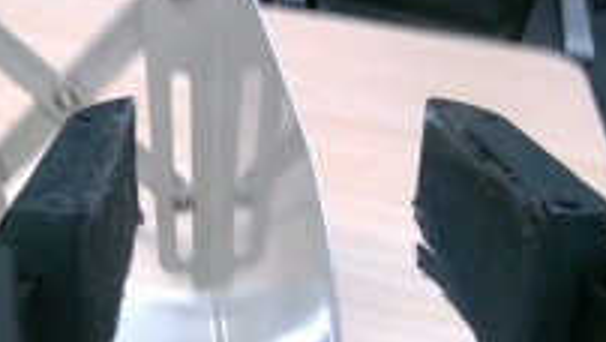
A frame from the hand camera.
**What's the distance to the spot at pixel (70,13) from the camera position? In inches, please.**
18.0

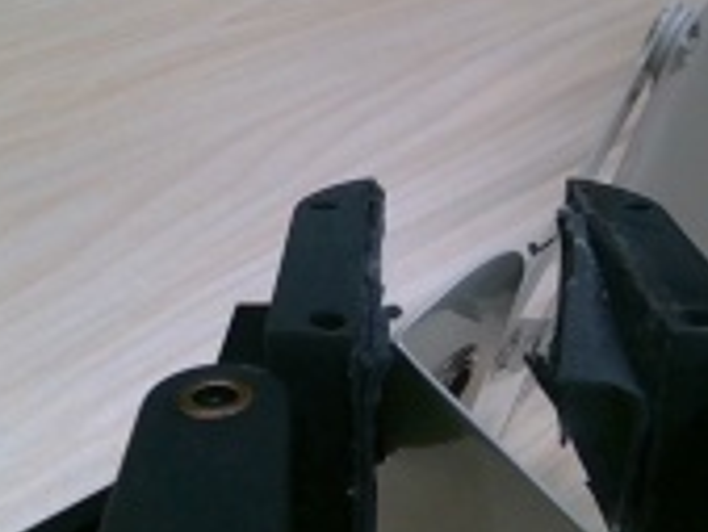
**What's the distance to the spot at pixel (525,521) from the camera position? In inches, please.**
3.3

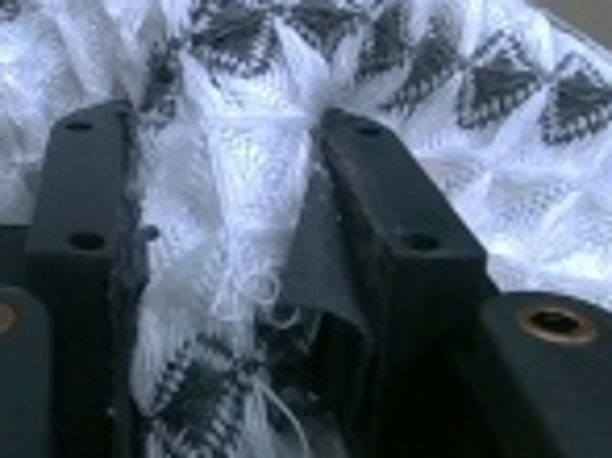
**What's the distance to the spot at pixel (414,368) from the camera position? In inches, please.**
3.2

